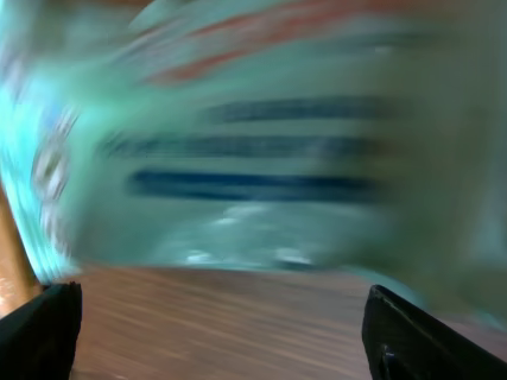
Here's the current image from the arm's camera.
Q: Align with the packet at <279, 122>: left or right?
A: Right.
